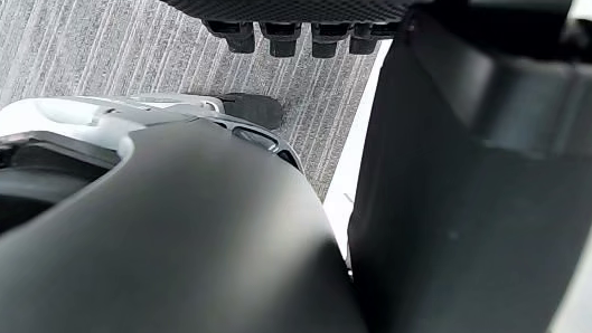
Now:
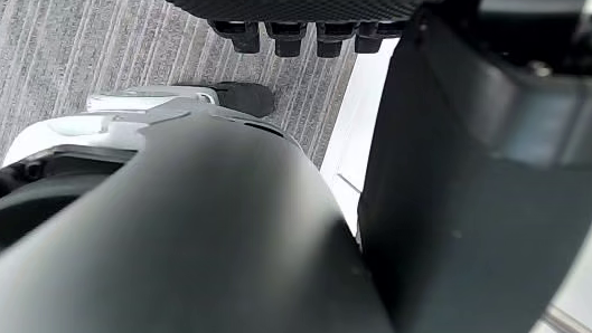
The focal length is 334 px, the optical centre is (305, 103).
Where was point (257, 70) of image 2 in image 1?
[267, 83]
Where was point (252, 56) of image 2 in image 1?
[260, 65]
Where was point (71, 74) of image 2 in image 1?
[85, 81]
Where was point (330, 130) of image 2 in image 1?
[341, 146]
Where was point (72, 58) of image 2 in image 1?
[87, 66]
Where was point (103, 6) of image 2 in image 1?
[120, 16]
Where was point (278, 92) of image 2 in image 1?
[287, 105]
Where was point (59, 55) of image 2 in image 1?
[76, 62]
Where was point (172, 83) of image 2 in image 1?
[182, 92]
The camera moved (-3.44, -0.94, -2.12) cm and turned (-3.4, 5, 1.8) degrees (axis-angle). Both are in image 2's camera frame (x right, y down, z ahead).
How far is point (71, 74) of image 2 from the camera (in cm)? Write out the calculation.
Same point in image 1: (85, 81)
Lens distortion: small
Corrected for the turn = (85, 81) rotated by (3.4, -5, -1.8) degrees = (38, 67)
Disparity in x = 38 - 71 = -33 px
Pixels from centre = 38 - 305 = -267 px
Depth = (focal length · move right - pixels from centre · move ahead) / disparity = (334 · (-3.44) - (-267) · (-2.12)) / (-33) = (-1148.96 - 566.04) / (-33) = -1715 / (-33) = 52.0 cm
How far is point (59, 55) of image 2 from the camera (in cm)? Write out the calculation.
Same point in image 1: (76, 62)
Lens distortion: small
Corrected for the turn = (76, 62) rotated by (3.4, -5, -1.8) degrees = (26, 46)
Disparity in x = 26 - 59 = -33 px
Pixels from centre = 26 - 305 = -279 px
Depth = (focal length · move right - pixels from centre · move ahead) / disparity = (334 · (-3.44) - (-279) · (-2.12)) / (-33) = (-1148.96 - 591.48) / (-33) = -1740.44 / (-33) = 52.7 cm
